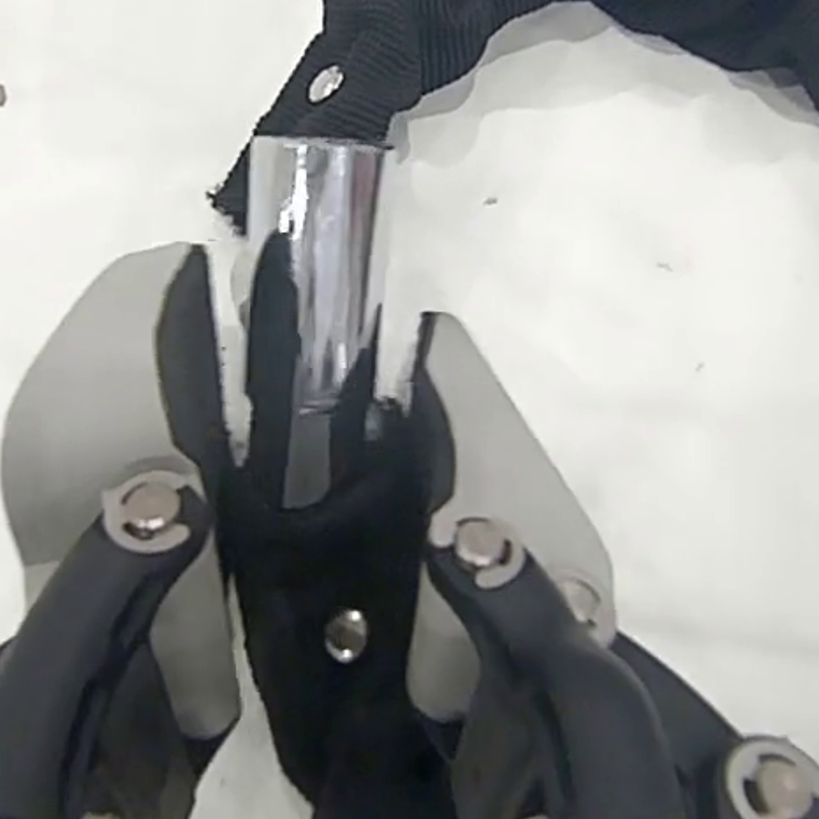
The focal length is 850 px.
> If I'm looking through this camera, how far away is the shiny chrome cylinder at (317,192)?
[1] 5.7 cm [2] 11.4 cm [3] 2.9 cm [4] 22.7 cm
2
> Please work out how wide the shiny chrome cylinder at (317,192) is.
1.8 cm
